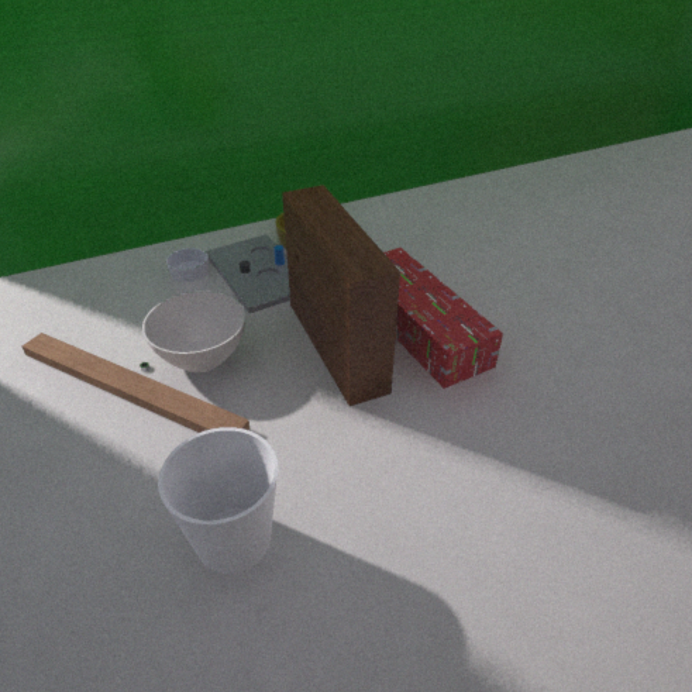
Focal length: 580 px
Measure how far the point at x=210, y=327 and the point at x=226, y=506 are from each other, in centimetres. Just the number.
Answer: 24.2
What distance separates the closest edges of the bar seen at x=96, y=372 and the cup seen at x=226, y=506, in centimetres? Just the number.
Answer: 6.5
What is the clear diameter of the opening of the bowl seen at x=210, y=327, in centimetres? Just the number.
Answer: 10.4
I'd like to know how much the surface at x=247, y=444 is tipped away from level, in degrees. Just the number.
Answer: 81
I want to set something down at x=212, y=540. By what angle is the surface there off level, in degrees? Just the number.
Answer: 82
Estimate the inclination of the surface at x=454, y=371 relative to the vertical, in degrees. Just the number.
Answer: 0
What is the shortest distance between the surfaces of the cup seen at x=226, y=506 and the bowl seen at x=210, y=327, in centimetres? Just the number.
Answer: 14.3
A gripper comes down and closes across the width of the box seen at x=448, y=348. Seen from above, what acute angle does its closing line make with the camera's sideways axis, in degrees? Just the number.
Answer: 29
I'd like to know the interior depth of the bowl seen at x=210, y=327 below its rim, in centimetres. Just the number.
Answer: 5.0
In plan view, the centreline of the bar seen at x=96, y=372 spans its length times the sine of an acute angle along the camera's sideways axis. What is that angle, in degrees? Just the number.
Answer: 62
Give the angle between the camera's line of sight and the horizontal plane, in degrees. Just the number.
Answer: 41
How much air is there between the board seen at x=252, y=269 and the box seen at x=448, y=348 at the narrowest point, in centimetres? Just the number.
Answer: 4.7
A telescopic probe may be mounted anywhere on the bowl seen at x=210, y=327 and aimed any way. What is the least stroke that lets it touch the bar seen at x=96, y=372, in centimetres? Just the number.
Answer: 2.2
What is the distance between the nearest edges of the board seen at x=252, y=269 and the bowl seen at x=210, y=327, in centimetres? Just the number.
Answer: 5.1
